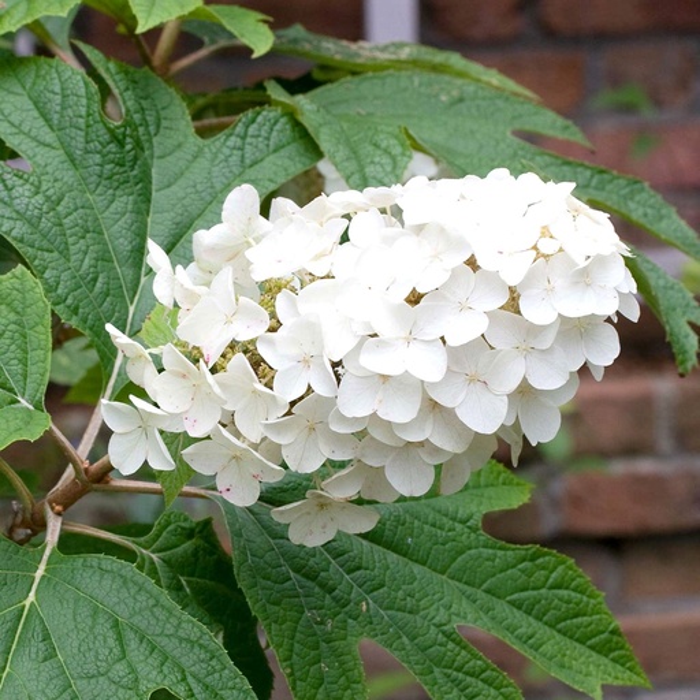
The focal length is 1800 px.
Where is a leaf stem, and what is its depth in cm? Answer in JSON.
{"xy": [148, 488], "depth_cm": 63.1}
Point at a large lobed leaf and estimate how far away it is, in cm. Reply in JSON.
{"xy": [387, 58], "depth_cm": 77.6}
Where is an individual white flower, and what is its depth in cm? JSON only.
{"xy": [323, 518], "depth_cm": 60.3}
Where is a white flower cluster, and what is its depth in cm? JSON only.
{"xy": [375, 338], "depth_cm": 55.2}
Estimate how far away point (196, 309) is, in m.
0.572
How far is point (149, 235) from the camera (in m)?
0.684
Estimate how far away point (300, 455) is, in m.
0.566
